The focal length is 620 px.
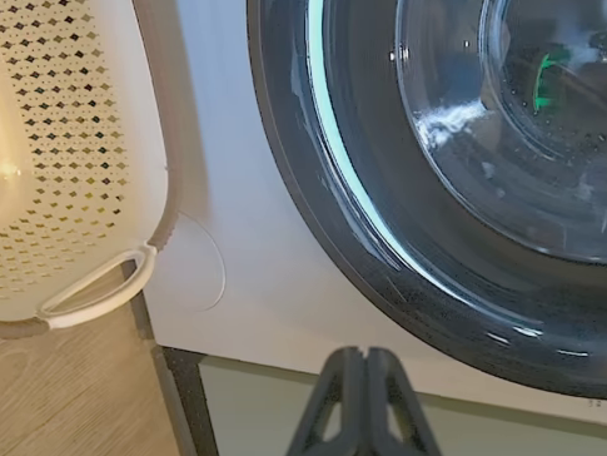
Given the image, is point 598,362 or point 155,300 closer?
point 598,362

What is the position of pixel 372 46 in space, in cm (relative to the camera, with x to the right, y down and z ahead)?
(5.1, -13.2, 46.0)

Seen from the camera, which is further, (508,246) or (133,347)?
(133,347)

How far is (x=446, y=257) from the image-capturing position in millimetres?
458

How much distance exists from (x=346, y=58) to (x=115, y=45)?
0.183m

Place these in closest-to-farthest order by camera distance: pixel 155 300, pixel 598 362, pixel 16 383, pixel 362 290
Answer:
1. pixel 598 362
2. pixel 362 290
3. pixel 16 383
4. pixel 155 300

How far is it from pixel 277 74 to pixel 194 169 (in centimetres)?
15.1

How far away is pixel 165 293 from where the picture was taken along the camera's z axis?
660 mm

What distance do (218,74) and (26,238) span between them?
206 millimetres

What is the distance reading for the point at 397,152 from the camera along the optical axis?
0.463 meters

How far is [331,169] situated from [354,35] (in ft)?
0.319

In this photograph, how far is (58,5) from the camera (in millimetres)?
504

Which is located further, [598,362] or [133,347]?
[133,347]

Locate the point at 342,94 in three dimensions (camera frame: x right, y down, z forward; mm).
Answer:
(29, -96, 456)

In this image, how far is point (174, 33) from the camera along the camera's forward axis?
0.533 meters

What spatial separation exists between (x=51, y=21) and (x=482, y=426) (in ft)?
1.635

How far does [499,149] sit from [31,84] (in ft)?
1.258

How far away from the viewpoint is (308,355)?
0.600 m

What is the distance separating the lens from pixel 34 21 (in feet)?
1.693

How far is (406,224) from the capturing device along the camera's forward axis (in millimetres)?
464

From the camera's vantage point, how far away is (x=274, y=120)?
0.476 metres

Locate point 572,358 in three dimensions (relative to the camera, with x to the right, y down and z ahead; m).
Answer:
(0.195, 0.095, 0.426)

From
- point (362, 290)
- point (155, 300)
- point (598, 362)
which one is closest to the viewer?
point (598, 362)
